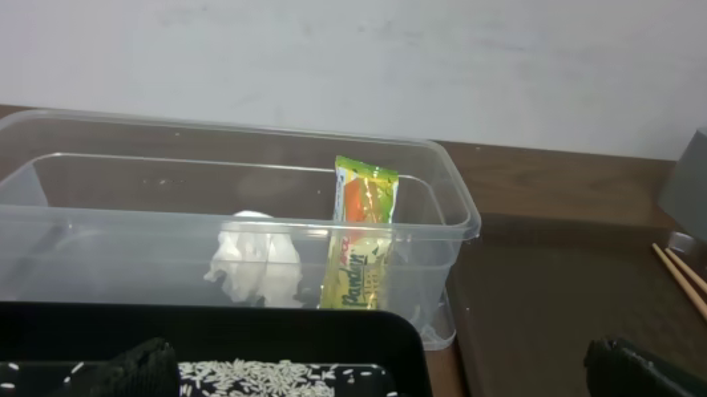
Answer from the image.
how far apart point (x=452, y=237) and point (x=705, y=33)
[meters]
Somewhere around 0.55m.

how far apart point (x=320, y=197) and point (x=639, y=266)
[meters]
Somewhere around 0.31m.

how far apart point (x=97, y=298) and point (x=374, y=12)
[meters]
Somewhere around 0.42m.

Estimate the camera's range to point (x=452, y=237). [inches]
The camera is 10in from point (x=452, y=237).

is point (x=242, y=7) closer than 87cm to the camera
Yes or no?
Yes.

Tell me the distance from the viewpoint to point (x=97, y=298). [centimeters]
About 27cm from the camera.

